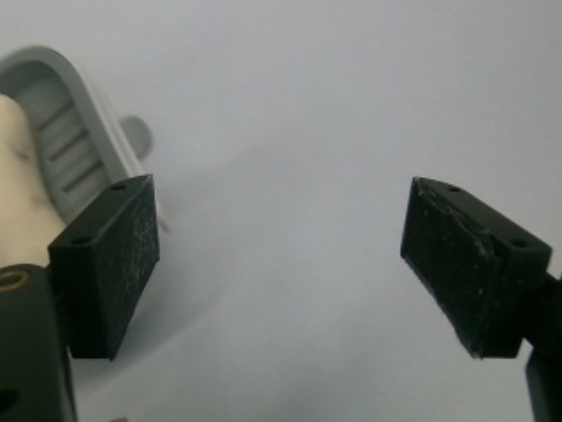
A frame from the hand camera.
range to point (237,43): 240 millimetres
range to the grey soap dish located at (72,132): 162 millimetres
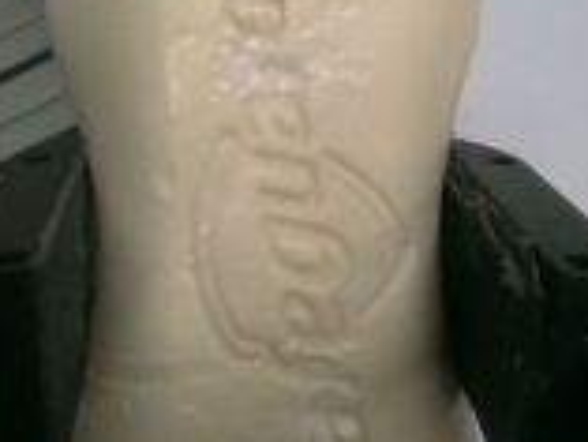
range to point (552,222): 82 millimetres
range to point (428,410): 83 millimetres
